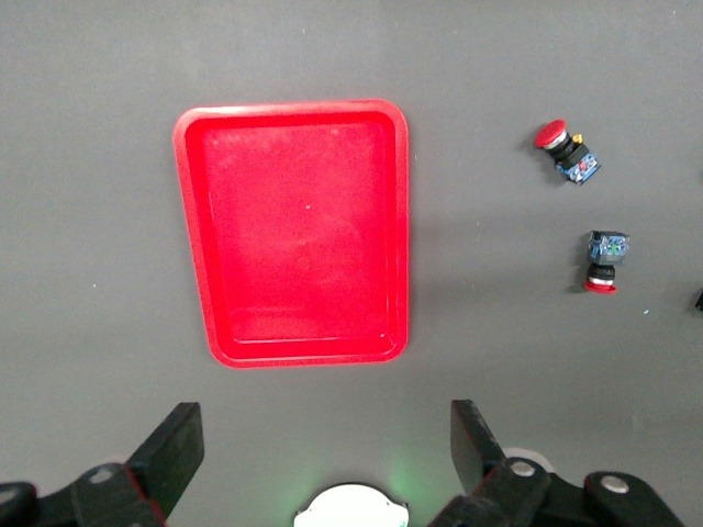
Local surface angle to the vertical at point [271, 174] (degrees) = 89
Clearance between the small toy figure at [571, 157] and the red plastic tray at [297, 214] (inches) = 5.9
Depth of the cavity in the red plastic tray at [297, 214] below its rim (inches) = 0.9
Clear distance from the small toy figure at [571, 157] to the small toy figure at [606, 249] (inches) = 2.9
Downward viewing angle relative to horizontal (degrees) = 72
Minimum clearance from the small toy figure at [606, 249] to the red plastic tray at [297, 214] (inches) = 9.0
